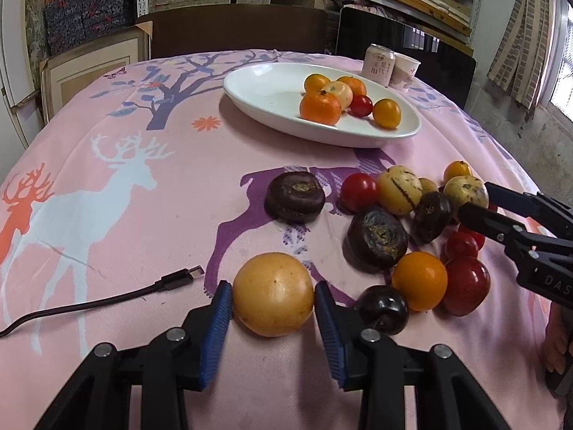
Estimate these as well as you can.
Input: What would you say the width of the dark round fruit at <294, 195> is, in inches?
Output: Around 1.6 inches, I'd say.
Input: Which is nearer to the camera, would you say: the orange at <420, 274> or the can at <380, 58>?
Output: The orange is nearer.
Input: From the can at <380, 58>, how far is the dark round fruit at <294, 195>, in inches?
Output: approx 17.4 inches
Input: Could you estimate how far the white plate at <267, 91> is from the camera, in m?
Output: It's 0.311 metres away.
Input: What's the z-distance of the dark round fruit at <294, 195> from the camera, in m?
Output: I'd estimate 0.167 metres.
